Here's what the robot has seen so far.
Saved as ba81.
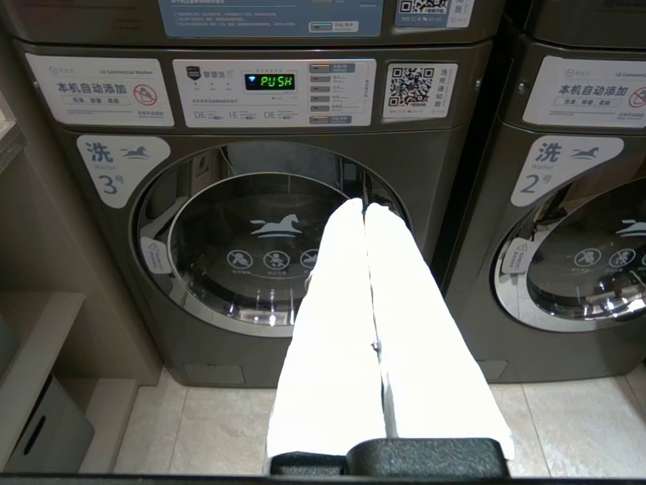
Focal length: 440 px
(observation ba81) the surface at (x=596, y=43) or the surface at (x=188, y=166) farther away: surface at (x=188, y=166)
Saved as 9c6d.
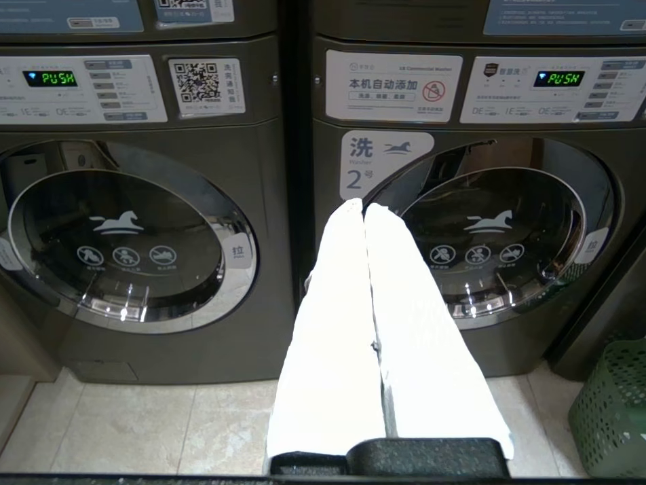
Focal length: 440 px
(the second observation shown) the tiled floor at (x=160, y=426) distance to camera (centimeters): 124.0
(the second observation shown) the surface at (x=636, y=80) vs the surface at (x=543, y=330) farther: surface at (x=543, y=330)
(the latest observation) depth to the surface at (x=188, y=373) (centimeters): 126.5
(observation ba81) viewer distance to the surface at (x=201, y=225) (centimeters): 86.0
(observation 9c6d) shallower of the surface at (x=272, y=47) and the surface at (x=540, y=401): surface at (x=272, y=47)
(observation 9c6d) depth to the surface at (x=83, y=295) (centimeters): 101.1
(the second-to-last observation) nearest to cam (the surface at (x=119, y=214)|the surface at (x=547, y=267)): surface at (x=119, y=214)
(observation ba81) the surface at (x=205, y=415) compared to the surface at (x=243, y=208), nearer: surface at (x=243, y=208)
